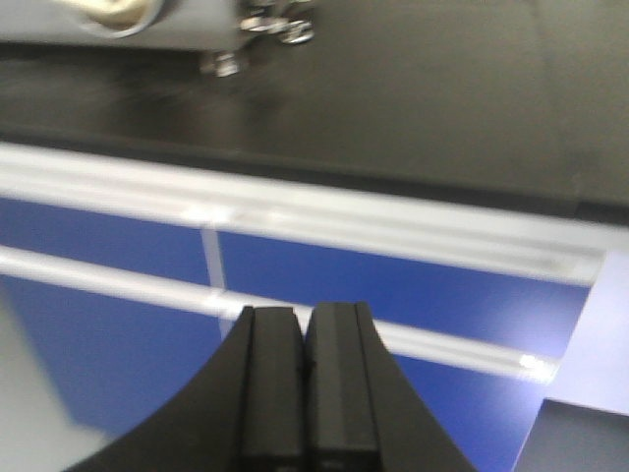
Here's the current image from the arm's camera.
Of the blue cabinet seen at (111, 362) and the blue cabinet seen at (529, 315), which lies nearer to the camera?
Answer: The blue cabinet seen at (529, 315) sits closer.
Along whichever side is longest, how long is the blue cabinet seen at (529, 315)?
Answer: It's 384 mm long.
